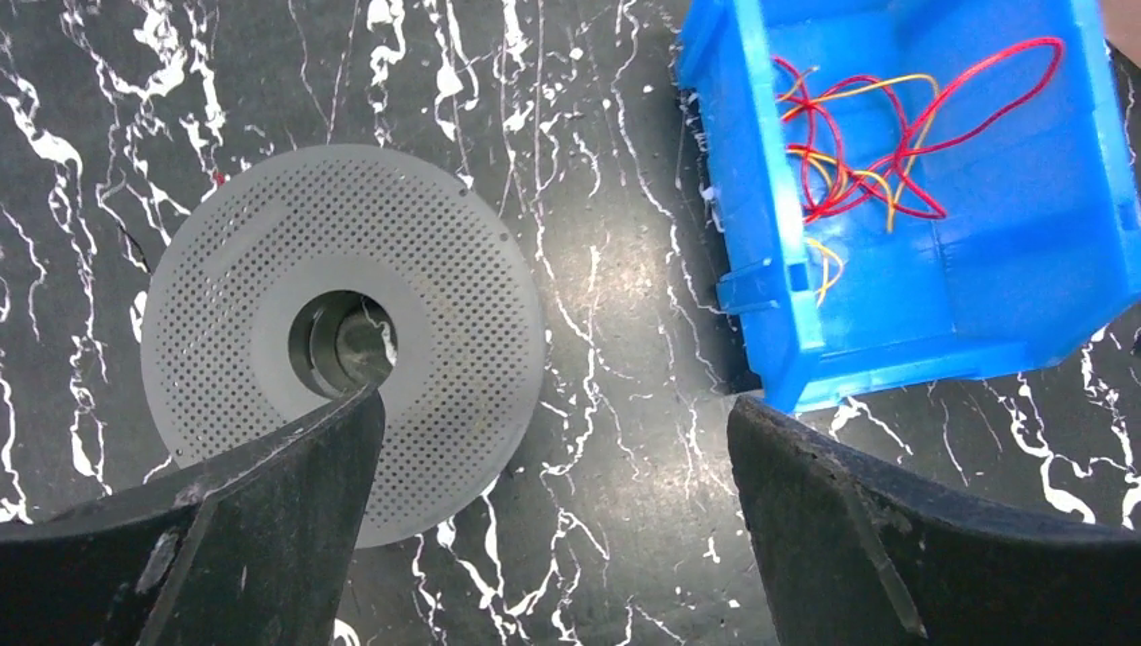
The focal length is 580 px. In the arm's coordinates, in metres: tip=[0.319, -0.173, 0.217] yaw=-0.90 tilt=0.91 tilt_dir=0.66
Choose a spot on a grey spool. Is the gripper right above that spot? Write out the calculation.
Grey spool: pixel (342, 221)
Where the gripper would land: (550, 369)
Error right in the image: about -0.102 m
Error up in the image: about 0.074 m
Image right, in the arm's axes = (cos(yaw), sin(yaw)) = (cos(-0.90), sin(-0.90)) = (0.622, -0.783)
Image up, in the arm's axes = (-sin(yaw), cos(yaw)) = (0.783, 0.622)
Move = error right * image right + error up * image up = -0.102 * (0.622, -0.783) + 0.074 * (0.783, 0.622) = (-0.006, 0.126) m
Goal = tip + move = (0.319, -0.173) + (-0.006, 0.126) = (0.313, -0.047) m
Length of the move = sqrt((-0.006)^2 + 0.126^2) = 0.126 m
Lined up (within 0.02 m)? 0.126 >= 0.02, so no
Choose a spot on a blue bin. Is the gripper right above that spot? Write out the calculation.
Blue bin: pixel (972, 295)
Where the gripper would land: (550, 369)
Error right in the image: about 0.242 m
Error up in the image: about 0.043 m
Image right, in the arm's axes = (cos(yaw), sin(yaw)) = (cos(-0.90), sin(-0.90)) = (0.622, -0.783)
Image up, in the arm's axes = (-sin(yaw), cos(yaw)) = (0.783, 0.622)
Move = error right * image right + error up * image up = 0.242 * (0.622, -0.783) + 0.043 * (0.783, 0.622) = (0.184, -0.163) m
Goal = tip + move = (0.319, -0.173) + (0.184, -0.163) = (0.503, -0.336) m
Length of the move = sqrt(0.184^2 + (-0.163)^2) = 0.246 m
Lined up (within 0.02 m)? 0.246 >= 0.02, so no
